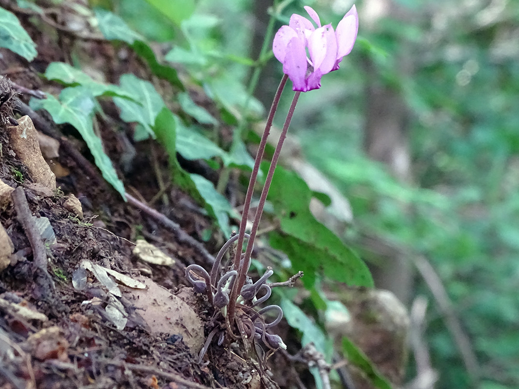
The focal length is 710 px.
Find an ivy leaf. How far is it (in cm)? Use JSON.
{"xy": [310, 235], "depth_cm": 36.2}
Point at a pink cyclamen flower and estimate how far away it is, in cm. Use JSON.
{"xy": [313, 46], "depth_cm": 25.9}
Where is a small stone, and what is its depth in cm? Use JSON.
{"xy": [30, 152], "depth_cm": 29.7}
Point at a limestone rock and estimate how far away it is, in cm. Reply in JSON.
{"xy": [169, 314], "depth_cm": 27.6}
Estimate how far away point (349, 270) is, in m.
0.352
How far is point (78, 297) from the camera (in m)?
0.259
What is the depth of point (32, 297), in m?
0.246
